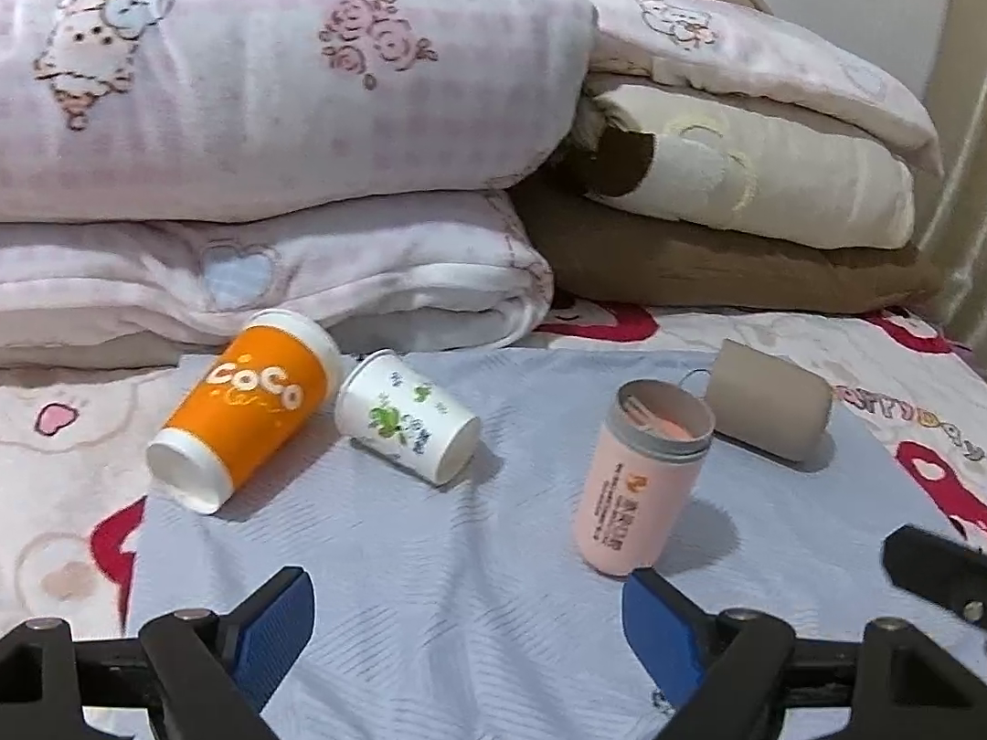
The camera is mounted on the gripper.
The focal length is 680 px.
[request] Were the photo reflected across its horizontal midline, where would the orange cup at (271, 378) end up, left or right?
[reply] left
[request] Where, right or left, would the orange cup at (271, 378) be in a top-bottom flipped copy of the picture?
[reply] left
